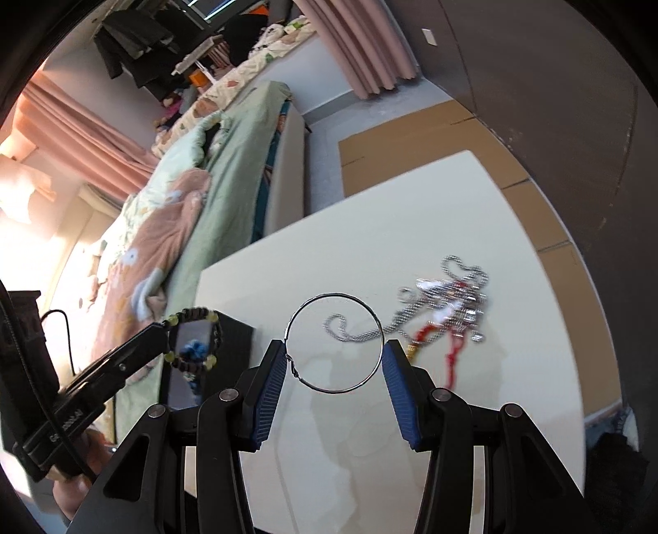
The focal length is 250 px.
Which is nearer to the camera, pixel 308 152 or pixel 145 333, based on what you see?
pixel 145 333

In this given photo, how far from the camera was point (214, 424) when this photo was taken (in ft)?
0.194

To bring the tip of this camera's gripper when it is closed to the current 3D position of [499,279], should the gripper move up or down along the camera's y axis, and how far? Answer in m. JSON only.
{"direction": "up", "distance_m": 0.039}

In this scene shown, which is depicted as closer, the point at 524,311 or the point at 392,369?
the point at 392,369

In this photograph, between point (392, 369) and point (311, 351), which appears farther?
point (311, 351)

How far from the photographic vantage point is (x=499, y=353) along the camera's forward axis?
0.140 meters

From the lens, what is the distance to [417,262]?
20.4cm

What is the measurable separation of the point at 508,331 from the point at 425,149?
3.050 ft

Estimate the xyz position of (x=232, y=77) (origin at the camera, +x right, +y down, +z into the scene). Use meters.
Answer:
(-0.617, -1.265, 1.081)

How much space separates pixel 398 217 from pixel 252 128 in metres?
0.774

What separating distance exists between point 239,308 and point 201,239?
26.5cm

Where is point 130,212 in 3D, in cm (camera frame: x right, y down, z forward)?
(-102.6, -35.9, 94.9)

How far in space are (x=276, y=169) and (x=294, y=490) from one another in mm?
879

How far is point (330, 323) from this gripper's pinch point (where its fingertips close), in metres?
0.095

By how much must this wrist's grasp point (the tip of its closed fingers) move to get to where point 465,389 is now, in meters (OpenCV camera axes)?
(0.088, 0.035, 0.014)

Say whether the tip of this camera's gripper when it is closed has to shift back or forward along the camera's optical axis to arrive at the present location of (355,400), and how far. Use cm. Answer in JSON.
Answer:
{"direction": "forward", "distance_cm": 5.2}

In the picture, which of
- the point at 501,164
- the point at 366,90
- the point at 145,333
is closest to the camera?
the point at 145,333

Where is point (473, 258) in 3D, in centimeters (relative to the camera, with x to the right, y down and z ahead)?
(11.0, -1.9, 17.7)

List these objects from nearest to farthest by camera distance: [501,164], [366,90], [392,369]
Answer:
[392,369], [501,164], [366,90]

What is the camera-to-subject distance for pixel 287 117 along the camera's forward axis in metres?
1.067

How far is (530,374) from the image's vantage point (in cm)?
12.0

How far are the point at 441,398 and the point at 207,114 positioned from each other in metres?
1.873

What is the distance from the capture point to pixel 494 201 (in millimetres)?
183

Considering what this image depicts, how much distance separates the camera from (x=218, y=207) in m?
0.518

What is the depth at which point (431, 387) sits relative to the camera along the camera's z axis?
0.078 meters

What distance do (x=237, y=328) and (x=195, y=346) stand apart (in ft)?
0.203

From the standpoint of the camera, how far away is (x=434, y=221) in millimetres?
210
